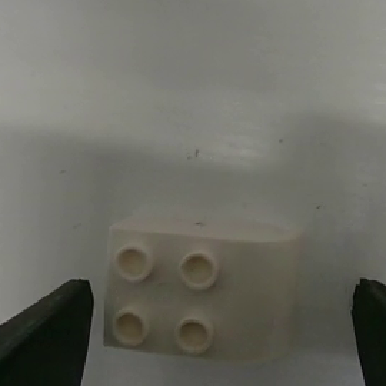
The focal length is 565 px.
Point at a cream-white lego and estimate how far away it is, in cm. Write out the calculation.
Pixel: (201, 286)
Endpoints: (107, 281), (293, 295)
Apparent size = sqrt((293 - 107)^2 + (295 - 281)^2) = 187 px
Real size ≈ 4.8 cm
Distance = focal length * real size / apparent size = 565 * 4.8 / 187 = 14.5 cm
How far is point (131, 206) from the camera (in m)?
0.156
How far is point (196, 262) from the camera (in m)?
0.135
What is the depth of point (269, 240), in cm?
13.9
